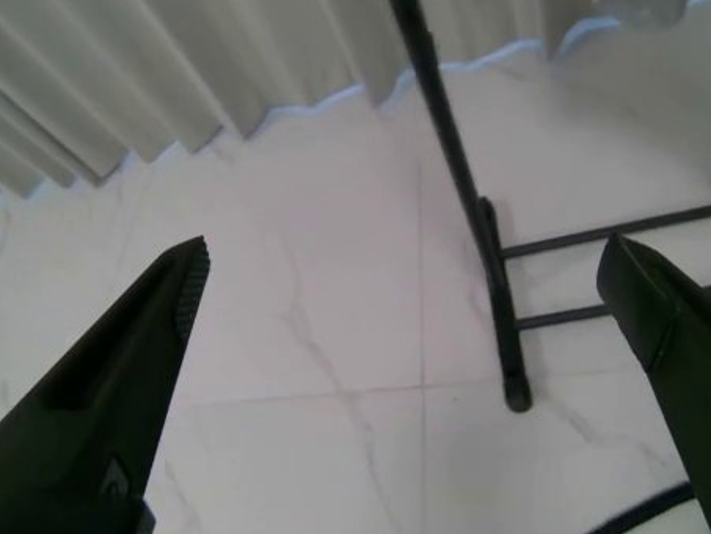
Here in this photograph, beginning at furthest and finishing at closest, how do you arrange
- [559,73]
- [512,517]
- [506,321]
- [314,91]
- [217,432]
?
[314,91] → [559,73] → [217,432] → [506,321] → [512,517]

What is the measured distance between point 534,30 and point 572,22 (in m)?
0.083

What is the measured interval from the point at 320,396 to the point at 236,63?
857mm

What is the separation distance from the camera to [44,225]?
1526 millimetres

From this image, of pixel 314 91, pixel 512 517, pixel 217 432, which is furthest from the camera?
pixel 314 91

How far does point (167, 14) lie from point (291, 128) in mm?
389

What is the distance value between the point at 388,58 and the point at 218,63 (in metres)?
0.415

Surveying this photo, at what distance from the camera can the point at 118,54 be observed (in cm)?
119.3

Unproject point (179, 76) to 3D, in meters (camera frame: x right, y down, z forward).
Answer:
(-0.438, -0.477, 1.273)

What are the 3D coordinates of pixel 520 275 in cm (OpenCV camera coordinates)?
(29.2, 1.6, 90.0)

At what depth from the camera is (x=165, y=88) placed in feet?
4.237

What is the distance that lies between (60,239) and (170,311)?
1494mm

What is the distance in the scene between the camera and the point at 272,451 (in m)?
0.900

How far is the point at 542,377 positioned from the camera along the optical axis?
0.799m

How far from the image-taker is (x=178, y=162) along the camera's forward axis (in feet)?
4.765

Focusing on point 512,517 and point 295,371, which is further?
point 295,371

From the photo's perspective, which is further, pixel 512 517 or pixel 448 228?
pixel 448 228

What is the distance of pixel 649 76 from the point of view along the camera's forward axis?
3.384 ft

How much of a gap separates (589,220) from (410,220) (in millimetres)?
342

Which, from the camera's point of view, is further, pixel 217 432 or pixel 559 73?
pixel 559 73

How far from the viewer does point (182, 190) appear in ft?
4.527

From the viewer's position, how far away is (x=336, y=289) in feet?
3.398

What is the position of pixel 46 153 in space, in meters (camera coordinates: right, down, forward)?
(-0.875, -0.323, 1.444)
